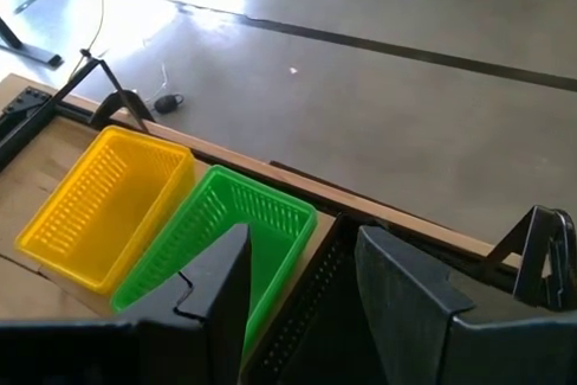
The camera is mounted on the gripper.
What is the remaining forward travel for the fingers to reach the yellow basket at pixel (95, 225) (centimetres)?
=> 28.4 centimeters
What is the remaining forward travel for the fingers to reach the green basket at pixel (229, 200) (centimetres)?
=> 26.4 centimeters
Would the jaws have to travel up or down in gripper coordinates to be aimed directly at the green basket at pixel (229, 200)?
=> down
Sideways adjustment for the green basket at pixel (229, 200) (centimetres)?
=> 5.3 centimeters left
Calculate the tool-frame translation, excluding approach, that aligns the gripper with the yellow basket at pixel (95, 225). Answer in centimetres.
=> 20.7 centimeters left and 14.9 centimeters down
